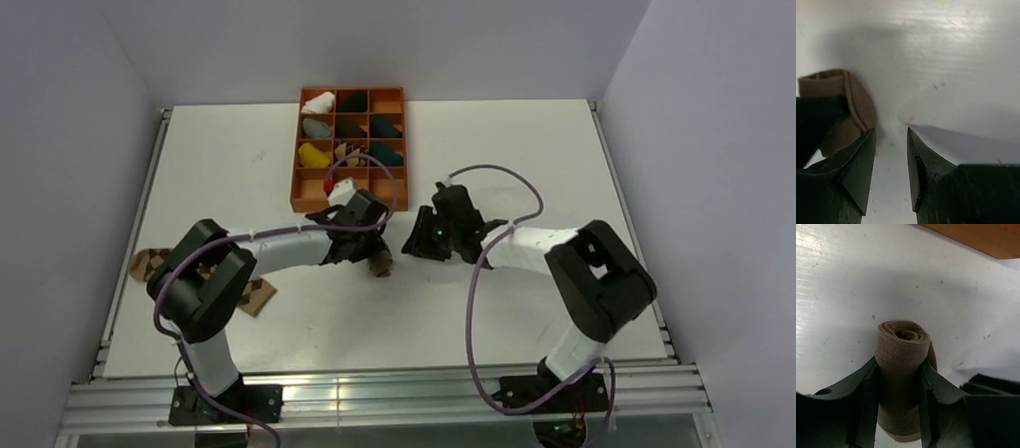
Question: How far to the left or right of where the gripper is pointing is the roll at <858, 100>? Round it.
Answer: Left by 0.03 metres

Question: Estimate how much forward motion is left before the fingertips draw level with the roll at <858, 100>. Round it.
Answer: 0.03 metres

